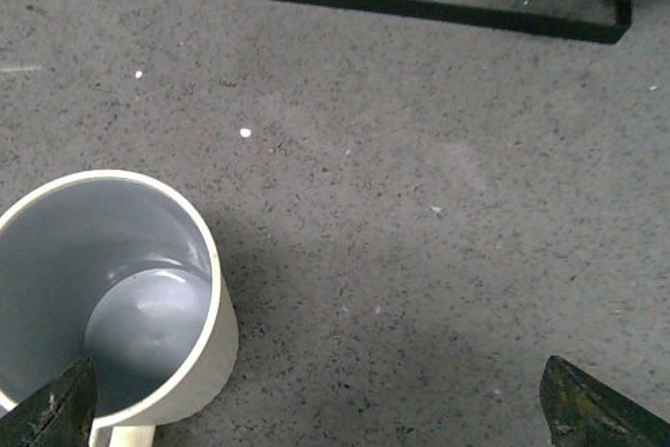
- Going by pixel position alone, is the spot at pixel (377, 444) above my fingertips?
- No.
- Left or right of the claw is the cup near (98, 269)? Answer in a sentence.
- It's left for the cup near (98, 269).
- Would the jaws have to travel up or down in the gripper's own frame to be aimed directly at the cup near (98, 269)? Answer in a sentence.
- Move the gripper down.
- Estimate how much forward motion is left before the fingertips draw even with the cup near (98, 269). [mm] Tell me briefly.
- Approx. 134 millimetres.
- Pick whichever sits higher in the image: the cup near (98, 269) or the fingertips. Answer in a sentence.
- In the image, the cup near (98, 269) appears higher than the fingertips.
